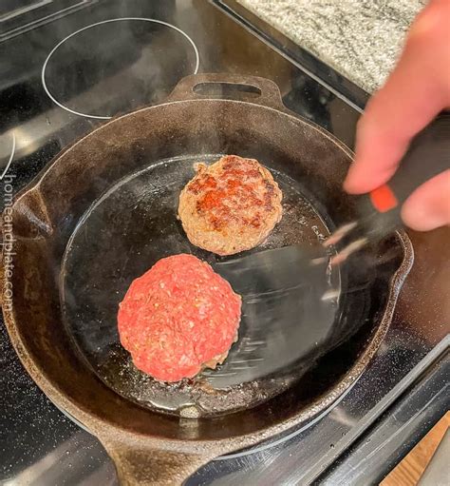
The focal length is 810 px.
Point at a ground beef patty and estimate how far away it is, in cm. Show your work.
Location: (178, 319)
Edge pixels: (139, 368), (215, 273)
Size in pixels = √((215 − 139)² + (368 − 273)²) = 122 px
Physical size ≈ 9.0 cm
Depth = focal length × physical size ÷ size in pixels = 810 × 9.0 ÷ 122 = 59.8 cm
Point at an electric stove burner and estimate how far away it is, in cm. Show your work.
Location: (118, 67)
Edge pixels: (44, 84), (196, 46)
Size in pixels = √((196 − 44)² + (84 − 46)²) = 157 px
Physical size ≈ 15.6 cm
Depth = focal length × physical size ÷ size in pixels = 810 × 15.6 ÷ 157 = 80.5 cm
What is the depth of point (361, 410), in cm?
60.6
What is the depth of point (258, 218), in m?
0.658
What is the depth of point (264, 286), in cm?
65.0
